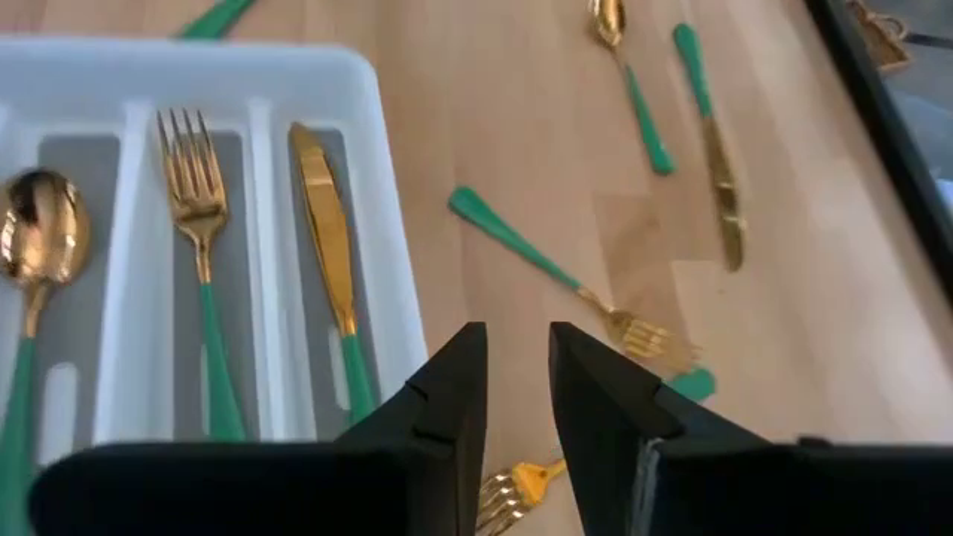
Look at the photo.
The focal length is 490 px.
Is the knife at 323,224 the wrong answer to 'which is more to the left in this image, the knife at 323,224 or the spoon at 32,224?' Yes
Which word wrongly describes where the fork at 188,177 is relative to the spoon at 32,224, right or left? Left
